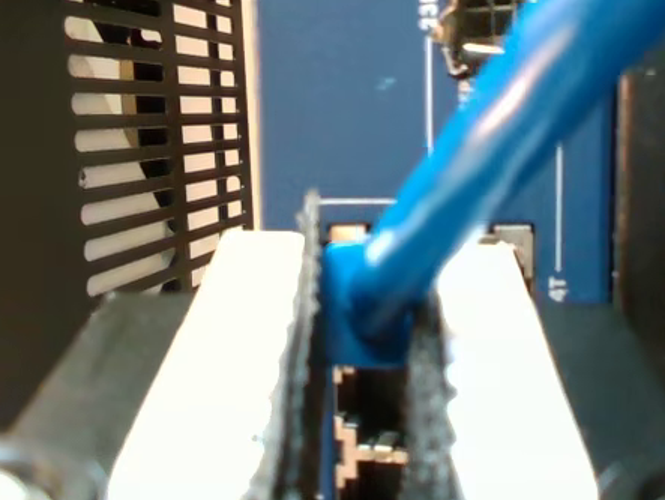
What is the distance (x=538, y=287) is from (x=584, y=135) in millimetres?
19

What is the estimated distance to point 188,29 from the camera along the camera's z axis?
461 millimetres

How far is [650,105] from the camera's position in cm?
9.4

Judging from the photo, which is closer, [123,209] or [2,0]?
[2,0]

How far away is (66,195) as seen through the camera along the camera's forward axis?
0.351 meters

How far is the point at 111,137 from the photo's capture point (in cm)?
38.5

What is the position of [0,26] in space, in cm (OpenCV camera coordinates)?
(-10.8, -7.3, 31.0)

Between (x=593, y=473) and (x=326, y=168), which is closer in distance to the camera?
(x=593, y=473)

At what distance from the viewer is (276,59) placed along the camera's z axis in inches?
4.50

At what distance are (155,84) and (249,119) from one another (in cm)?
13.2

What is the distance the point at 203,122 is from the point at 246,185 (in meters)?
0.071

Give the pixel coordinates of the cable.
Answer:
(560, 74)

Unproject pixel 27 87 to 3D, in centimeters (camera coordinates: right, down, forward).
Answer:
(-10.4, -5.6, 32.5)

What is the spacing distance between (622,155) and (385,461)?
5.5 cm

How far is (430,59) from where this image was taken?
109 millimetres

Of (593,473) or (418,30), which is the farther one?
(418,30)

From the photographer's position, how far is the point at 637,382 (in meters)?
0.079

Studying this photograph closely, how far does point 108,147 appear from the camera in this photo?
0.382 meters
